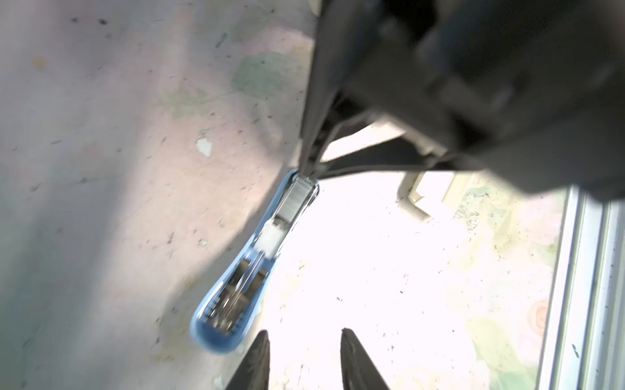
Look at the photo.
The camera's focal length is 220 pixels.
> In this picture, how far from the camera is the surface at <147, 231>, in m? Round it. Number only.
0.14
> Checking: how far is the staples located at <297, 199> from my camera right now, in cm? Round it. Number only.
15
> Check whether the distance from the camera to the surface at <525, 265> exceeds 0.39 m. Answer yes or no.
no
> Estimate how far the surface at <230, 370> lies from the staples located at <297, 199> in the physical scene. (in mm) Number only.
114
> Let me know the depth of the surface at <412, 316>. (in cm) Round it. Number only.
17
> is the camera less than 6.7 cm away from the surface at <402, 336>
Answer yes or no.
no
